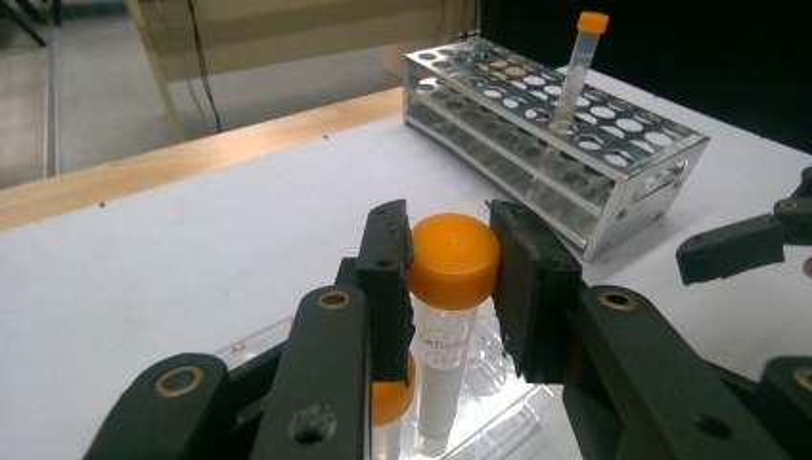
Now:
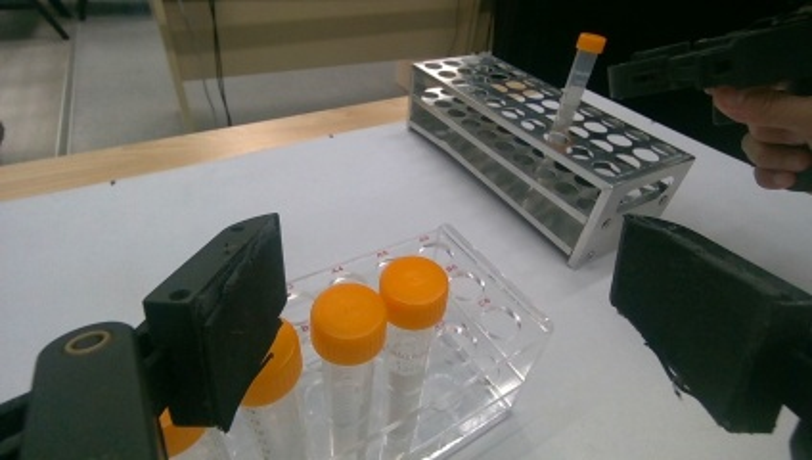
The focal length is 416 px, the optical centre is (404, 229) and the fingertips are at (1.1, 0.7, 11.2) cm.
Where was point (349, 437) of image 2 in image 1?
out of view
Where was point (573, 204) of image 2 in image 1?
[586, 196]
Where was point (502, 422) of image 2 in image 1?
[531, 436]
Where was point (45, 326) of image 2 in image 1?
[45, 369]
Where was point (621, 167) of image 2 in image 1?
[634, 154]
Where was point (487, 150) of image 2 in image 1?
[488, 142]
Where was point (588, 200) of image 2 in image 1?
[601, 190]
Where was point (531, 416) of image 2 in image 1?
[560, 428]
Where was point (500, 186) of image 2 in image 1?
[504, 178]
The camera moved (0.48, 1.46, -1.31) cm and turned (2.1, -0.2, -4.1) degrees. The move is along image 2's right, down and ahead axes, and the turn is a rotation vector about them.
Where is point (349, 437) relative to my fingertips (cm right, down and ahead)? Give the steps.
Match in image 1: out of view, so can't triangulate
Depth by eye ≈ 13.7 cm
Right of the camera = (x − centre x) × depth ÷ focal length = (349 − 404) × 13.7 ÷ 416 = -1.8 cm
Down from the camera = (y − centre y) × depth ÷ focal length = (437 − 229) × 13.7 ÷ 416 = 6.8 cm
From the fingertips = (right, down, depth) − fingertips = (-1.8, 6.8, 13.7) − (1.1, 0.7, 11.2) = (-2.9, 6.1, 2.5) cm
Between the fingers? no
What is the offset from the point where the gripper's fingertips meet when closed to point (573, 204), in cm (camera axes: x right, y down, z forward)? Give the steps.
Match in image 1: (586, 196)
Lens distortion: small
With the camera's turn undone = (586, 196) rotated by (-2.1, 0.2, 4.1) degrees = (589, 224)
Parallax in y = 224 − 204 = 20 px
Pixels from centre = 224 − 229 = -5 px
Depth = (focal length × move down − pixels from centre × move ahead) ÷ parallax = (416 × 1.46 − (-5) × (-1.31)) ÷ 20 = (607.36 − 6.55) ÷ 20 = 600.81 ÷ 20 = 30.0 cm
Right of the camera = (x − centre x) × depth ÷ focal length = (573 − 404) × 30.0 ÷ 416 = 12.2 cm
Down from the camera = (y − centre y) × depth ÷ focal length = (204 − 229) × 30.0 ÷ 416 = -1.8 cm
From the fingertips = (right, down, depth) − fingertips = (12.2, -1.8, 30.0) − (1.1, 0.7, 11.2) = (11.1, -2.5, 18.8) cm
Between the fingers? no
